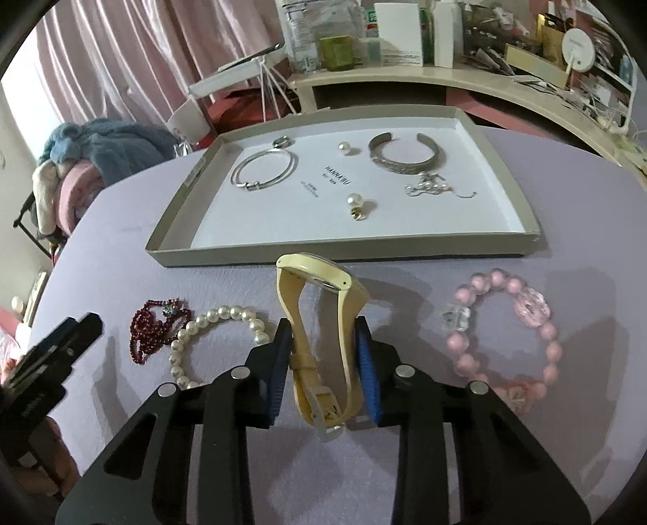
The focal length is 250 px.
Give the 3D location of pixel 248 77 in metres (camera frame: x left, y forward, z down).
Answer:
(0.168, 0.433, -0.420)

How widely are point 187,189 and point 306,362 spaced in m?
0.219

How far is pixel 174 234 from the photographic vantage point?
20.5cm

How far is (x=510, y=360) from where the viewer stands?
10.2 centimetres

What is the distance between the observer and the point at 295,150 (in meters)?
0.254

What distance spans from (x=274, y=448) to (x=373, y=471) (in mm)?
54

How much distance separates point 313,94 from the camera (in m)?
0.486

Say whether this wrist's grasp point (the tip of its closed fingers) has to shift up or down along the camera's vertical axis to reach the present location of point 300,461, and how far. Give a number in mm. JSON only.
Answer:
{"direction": "down", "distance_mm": 67}

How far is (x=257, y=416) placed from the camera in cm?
6.2

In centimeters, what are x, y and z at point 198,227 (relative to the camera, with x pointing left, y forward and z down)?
(11.9, 21.6, -3.3)

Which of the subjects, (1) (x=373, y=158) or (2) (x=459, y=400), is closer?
(2) (x=459, y=400)

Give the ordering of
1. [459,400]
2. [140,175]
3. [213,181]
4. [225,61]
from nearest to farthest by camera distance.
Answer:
[459,400], [213,181], [140,175], [225,61]

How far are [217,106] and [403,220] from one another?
0.722 m

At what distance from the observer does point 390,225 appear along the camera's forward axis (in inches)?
6.70

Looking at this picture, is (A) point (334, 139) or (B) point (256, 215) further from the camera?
(A) point (334, 139)

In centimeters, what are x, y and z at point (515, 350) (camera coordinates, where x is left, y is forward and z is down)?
(-10.9, 10.4, 5.0)

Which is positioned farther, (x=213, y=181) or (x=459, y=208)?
(x=213, y=181)

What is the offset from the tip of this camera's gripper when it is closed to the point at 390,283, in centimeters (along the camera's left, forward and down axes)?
(-3.9, 1.8, -2.4)

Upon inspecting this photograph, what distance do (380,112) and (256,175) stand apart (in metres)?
0.154

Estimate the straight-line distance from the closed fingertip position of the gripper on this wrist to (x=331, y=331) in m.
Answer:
0.010

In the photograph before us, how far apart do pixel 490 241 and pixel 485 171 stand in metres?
0.102

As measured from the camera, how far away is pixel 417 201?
178 mm

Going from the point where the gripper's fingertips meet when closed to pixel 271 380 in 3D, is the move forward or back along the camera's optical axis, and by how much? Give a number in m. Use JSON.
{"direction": "back", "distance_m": 0.054}

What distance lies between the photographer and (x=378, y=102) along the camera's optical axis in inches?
20.61

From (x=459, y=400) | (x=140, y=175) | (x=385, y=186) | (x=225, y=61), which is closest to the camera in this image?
(x=459, y=400)

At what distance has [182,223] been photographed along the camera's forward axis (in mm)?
214

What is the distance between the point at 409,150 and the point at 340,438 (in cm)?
24.0
